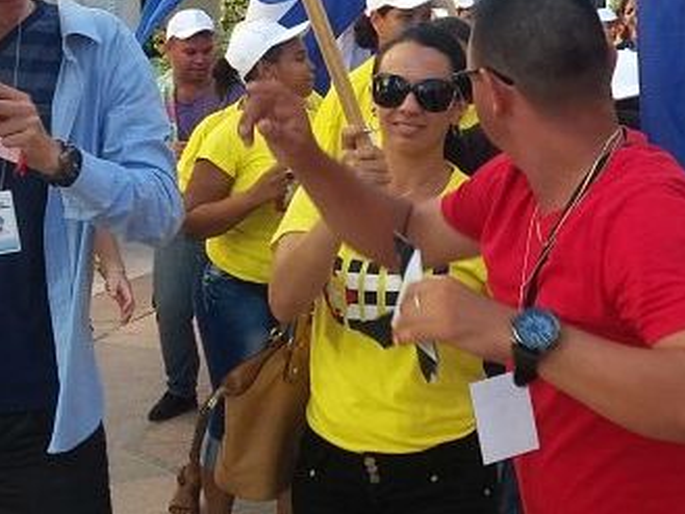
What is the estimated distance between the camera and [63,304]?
313cm

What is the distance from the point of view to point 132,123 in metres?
3.27

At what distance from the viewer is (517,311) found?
84.5 inches

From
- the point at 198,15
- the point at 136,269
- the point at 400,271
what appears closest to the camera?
the point at 400,271

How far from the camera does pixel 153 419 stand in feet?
24.4

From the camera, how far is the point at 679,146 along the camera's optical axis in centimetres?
354

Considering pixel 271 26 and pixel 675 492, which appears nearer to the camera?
pixel 675 492

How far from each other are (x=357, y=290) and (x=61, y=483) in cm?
70

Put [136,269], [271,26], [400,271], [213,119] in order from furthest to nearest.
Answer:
[136,269], [213,119], [271,26], [400,271]

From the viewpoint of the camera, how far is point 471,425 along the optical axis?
10.7 ft

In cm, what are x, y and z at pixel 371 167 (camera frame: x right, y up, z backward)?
(6, 18, -310)

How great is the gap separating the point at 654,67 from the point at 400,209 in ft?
2.97

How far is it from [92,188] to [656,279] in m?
1.24

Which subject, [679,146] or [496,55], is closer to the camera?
[496,55]

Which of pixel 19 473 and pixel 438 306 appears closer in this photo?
pixel 438 306

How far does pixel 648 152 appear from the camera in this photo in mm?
2287

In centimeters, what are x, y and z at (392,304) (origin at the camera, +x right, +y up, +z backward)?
(11, -10, -334)

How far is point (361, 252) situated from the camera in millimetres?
2941

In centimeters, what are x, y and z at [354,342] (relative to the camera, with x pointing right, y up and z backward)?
(3, -18, -340)

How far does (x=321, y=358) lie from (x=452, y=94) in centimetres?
67

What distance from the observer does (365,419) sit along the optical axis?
3.31 metres

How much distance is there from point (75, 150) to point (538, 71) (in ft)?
3.29

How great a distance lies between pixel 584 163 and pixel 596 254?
0.17 metres
